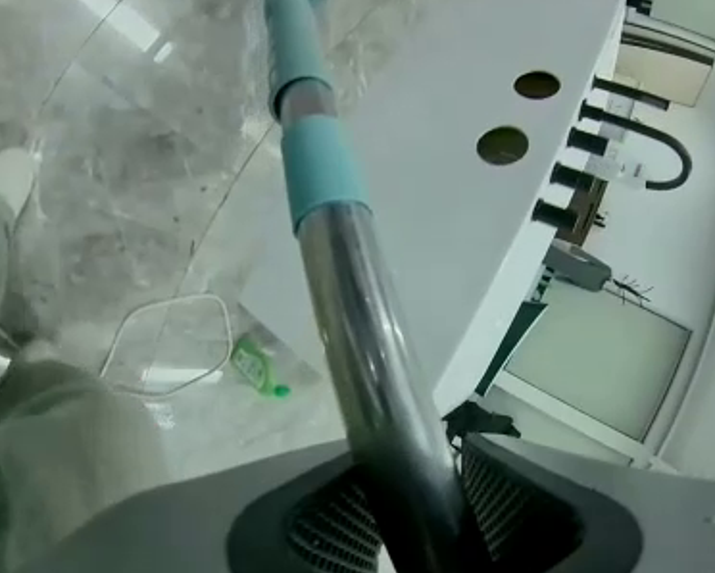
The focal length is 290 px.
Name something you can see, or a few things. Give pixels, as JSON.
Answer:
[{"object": "mop pole", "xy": [339, 291]}]

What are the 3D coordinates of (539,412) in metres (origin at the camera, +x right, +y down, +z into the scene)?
(2.159, 1.572, 2.891)

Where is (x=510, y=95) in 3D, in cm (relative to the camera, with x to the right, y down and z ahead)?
(32.1, -44.3, 52.7)

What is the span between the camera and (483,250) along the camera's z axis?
47.7 centimetres

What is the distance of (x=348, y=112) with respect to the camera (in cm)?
75.4

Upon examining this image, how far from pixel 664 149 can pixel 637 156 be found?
20.61 inches

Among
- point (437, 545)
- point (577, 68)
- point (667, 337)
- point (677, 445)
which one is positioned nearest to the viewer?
point (437, 545)

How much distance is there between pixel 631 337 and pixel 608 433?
1244mm

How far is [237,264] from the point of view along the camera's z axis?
73.7 centimetres

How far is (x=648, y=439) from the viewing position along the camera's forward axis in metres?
2.088

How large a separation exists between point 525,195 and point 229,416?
105.6cm

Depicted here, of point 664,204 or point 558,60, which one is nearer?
point 558,60

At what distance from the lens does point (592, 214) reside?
2702 mm

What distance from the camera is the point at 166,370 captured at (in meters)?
0.693

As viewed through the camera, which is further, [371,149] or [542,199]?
[371,149]

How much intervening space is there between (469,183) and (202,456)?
3.746ft

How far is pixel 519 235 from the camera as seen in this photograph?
0.460 meters

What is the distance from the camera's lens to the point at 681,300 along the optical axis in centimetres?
218.3
